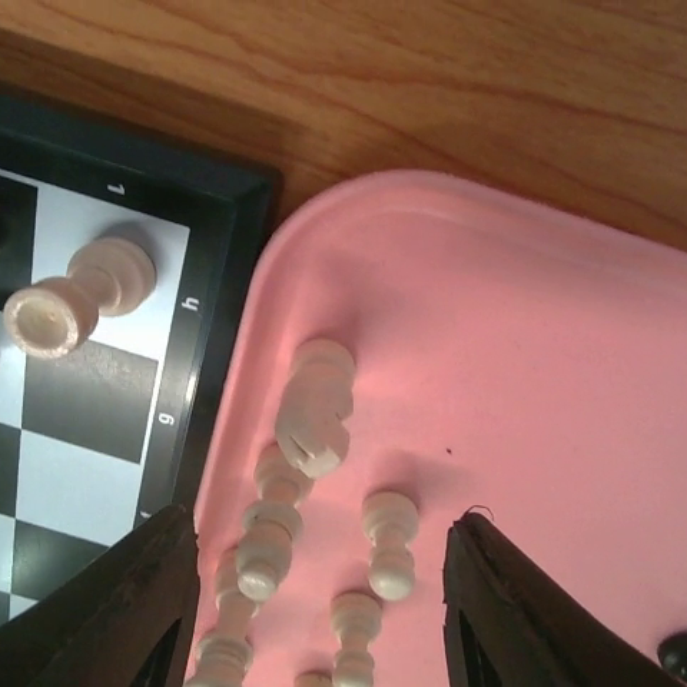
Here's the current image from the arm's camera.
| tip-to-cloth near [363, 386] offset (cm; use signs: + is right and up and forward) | no cloth in view |
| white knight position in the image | [317, 415] |
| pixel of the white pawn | [390, 544] |
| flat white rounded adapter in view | no |
